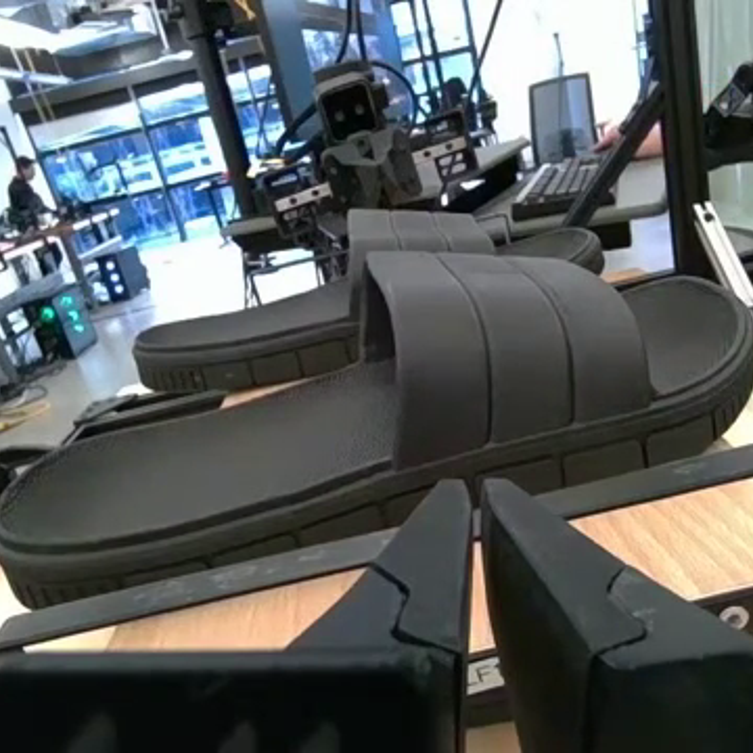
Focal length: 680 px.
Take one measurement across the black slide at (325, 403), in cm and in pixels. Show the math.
Real size ≈ 27.0 cm
Endpoints: (24, 473), (742, 308)
Size in the image = √((742 − 24)² + (473 − 308)²) = 737 px
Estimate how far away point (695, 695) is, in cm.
4.3
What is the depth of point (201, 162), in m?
4.93
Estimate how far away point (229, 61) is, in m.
1.23
